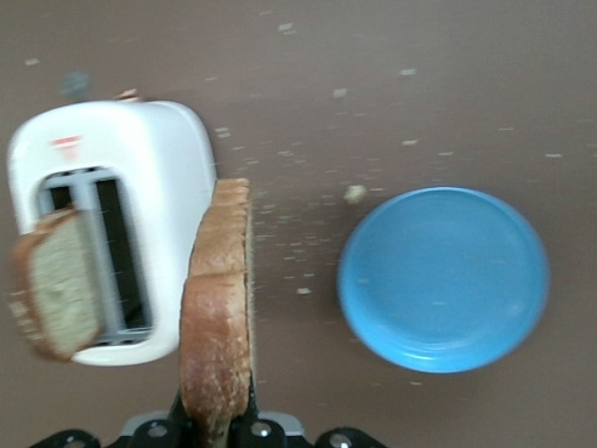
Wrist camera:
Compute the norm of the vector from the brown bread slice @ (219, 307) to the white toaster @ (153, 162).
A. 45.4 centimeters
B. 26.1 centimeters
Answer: B. 26.1 centimeters
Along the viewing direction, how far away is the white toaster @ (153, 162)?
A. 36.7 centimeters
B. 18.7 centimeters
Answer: A. 36.7 centimeters
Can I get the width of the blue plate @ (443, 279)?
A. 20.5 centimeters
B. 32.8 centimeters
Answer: A. 20.5 centimeters
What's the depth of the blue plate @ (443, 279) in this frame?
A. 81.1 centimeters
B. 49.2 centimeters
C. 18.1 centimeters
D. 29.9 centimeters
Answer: B. 49.2 centimeters
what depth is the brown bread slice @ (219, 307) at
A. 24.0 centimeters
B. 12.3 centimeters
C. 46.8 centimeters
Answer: B. 12.3 centimeters
